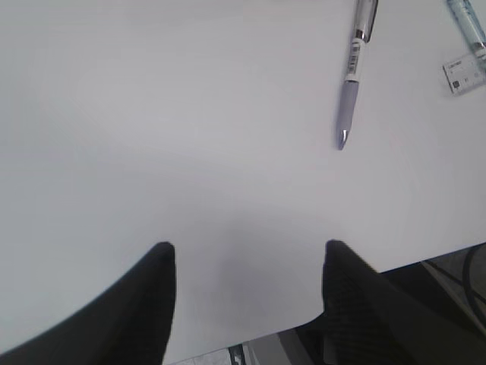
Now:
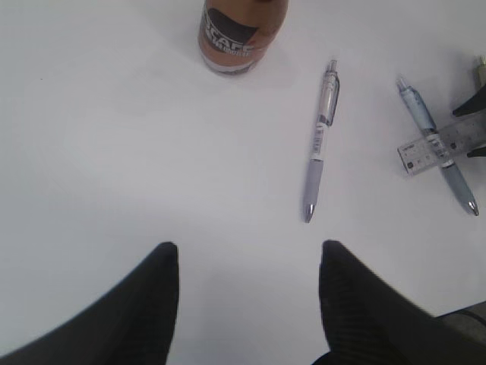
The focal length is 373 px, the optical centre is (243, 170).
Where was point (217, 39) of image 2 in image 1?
out of view
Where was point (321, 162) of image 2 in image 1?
[357, 83]
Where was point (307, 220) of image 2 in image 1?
[339, 147]
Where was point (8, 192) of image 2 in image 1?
[30, 121]
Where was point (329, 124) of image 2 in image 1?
[366, 40]
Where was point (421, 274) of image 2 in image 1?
[461, 201]
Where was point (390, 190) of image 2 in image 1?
[432, 113]
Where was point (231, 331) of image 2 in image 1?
[262, 258]
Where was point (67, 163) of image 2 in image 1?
[86, 91]
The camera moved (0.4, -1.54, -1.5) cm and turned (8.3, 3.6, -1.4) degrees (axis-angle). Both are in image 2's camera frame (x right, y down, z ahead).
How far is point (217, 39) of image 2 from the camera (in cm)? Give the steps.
Same point in image 1: out of view, so can't triangulate
Depth: about 25.2 cm
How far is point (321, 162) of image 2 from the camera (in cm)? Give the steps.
Same point in image 1: (357, 83)
Lens distortion: small
Corrected for the turn = (357, 83) rotated by (-8.3, -3.6, 1.4) degrees = (331, 142)
Shift in y = 142 - 162 = -20 px
Pixels from centre = 142 - 170 = -28 px
Depth = (focal length * move down - pixels from centre * move ahead) / shift = (373 * (-1.54) - (-28) * (-1.5)) / (-20) = (-574.42 - 42) / (-20) = -616.42 / (-20) = 30.8 cm
